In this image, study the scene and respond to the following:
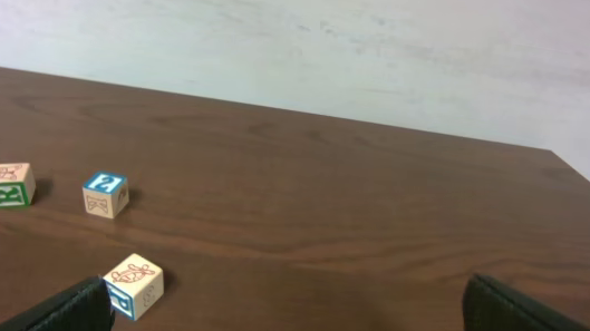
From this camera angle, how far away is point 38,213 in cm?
32.4

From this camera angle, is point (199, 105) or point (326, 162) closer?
point (326, 162)

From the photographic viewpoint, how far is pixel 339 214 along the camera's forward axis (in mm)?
405

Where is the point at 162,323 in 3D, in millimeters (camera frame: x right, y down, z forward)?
(-98, 116, 259)

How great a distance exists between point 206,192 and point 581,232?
0.464 m

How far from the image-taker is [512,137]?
66.7cm

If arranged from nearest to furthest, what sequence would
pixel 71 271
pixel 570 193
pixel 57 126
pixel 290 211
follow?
pixel 71 271 < pixel 290 211 < pixel 57 126 < pixel 570 193

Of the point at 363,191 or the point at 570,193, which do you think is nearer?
the point at 363,191

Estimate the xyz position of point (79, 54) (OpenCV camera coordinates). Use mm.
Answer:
(-361, -187, 591)

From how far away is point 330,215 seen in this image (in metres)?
0.401

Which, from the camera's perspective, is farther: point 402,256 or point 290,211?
point 290,211

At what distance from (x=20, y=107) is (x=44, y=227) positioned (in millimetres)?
257

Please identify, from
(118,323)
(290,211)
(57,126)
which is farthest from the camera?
(57,126)

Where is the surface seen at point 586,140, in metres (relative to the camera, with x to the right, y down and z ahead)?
(0.526, -0.044, 0.671)

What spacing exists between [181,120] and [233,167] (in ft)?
0.444

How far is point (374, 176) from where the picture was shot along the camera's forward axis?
48.6 centimetres

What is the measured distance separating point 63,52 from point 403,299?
2.078ft

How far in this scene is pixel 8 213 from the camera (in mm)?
317

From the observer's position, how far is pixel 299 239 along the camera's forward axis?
36.1 centimetres

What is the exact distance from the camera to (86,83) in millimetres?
571

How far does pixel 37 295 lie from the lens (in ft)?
0.846

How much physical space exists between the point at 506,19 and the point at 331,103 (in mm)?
296

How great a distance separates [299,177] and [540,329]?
38.6cm
